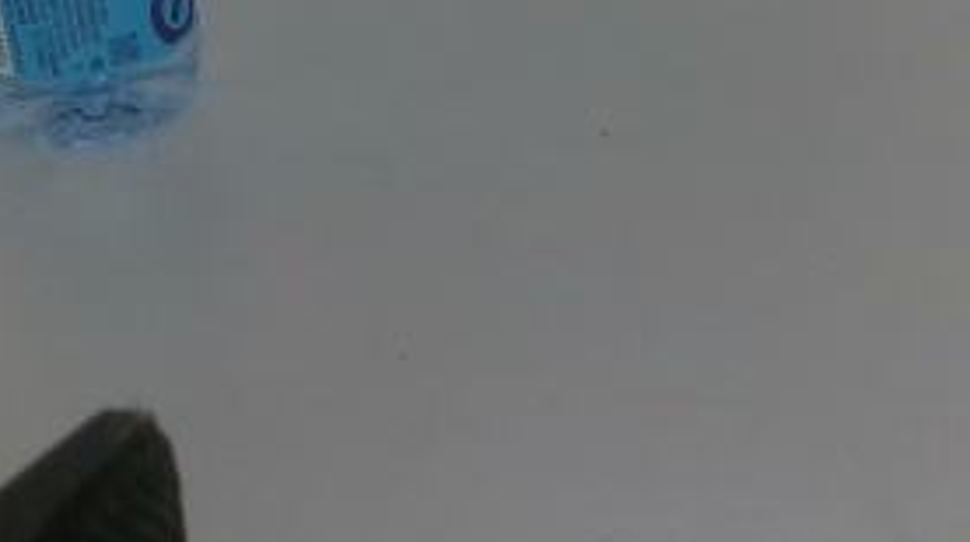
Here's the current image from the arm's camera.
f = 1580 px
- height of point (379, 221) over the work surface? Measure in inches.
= 0.0
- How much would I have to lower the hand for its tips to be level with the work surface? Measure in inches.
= 5.6
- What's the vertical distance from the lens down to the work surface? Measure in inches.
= 9.0
